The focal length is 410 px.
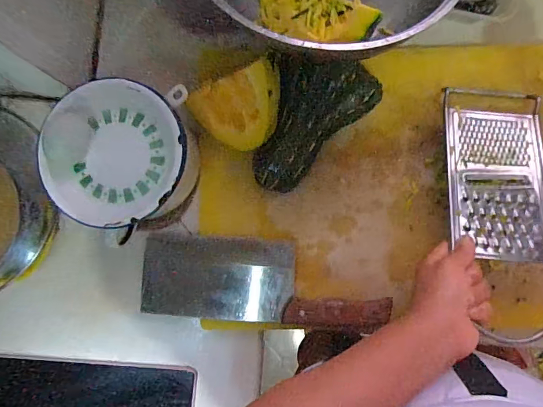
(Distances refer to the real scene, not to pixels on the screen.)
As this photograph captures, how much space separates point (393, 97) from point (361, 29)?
0.523 feet

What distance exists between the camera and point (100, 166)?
447mm

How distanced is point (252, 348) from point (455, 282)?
0.849 feet

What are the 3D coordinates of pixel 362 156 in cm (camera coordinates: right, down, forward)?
(11.2, -5.7, 49.4)

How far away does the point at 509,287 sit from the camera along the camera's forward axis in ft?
1.55

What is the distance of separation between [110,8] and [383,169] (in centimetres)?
40.9

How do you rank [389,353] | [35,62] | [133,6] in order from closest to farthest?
[389,353], [35,62], [133,6]

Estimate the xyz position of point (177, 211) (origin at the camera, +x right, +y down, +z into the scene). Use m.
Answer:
(-0.114, 0.010, 0.511)

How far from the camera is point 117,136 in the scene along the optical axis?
1.465 ft

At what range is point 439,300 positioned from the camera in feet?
1.17

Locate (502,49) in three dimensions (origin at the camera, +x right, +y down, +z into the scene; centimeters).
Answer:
(29.7, -19.8, 50.2)

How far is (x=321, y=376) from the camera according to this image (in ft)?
1.17

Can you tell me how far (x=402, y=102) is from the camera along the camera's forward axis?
1.622ft

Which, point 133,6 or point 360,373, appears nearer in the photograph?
point 360,373

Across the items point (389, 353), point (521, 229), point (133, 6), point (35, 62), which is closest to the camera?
point (389, 353)

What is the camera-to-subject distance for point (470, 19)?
1.674ft

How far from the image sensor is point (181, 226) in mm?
513

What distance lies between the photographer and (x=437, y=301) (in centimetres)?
35.6

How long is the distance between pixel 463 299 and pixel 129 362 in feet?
1.25

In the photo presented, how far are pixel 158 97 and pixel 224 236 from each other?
0.18 m

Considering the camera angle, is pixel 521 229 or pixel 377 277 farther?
pixel 377 277

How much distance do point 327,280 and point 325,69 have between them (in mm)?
239
